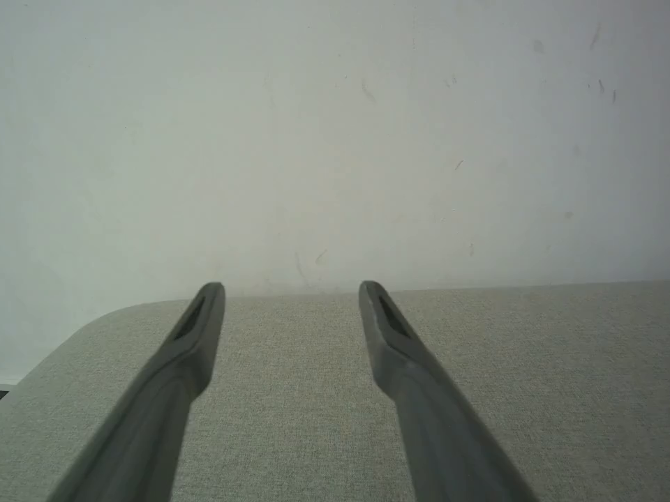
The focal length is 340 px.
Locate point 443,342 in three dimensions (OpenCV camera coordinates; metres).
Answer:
(0.099, 0.085, 0.328)

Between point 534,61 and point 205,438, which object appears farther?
point 534,61

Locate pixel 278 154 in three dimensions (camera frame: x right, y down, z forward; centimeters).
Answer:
(-8.0, -13.8, 48.4)

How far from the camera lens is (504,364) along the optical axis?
0.956 ft

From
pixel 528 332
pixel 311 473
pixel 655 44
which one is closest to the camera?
pixel 311 473

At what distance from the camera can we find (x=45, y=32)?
412 mm

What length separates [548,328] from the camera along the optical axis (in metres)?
0.335

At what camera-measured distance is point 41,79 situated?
0.442 meters

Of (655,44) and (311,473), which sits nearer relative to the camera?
(311,473)

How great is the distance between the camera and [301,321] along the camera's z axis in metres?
0.386

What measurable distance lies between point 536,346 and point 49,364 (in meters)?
0.502

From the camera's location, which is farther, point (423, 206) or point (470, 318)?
point (423, 206)

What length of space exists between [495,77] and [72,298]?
32.17 inches

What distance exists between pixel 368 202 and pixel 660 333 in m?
0.341

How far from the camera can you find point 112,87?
0.446m

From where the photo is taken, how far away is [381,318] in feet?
0.287

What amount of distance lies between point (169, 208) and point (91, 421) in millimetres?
346

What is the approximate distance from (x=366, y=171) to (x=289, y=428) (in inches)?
13.76

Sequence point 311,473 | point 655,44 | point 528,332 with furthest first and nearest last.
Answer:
point 655,44, point 528,332, point 311,473

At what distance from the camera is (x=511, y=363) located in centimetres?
29.2

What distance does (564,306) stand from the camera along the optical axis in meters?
0.370

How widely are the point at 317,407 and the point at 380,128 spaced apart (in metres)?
0.353

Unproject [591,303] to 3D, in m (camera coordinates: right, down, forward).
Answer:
(0.264, 0.054, 0.372)
